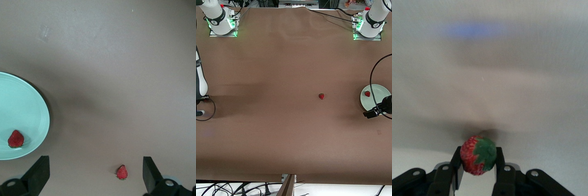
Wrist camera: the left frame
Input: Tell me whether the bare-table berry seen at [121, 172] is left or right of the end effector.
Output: Right!
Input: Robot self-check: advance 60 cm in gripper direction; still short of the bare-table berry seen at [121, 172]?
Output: no
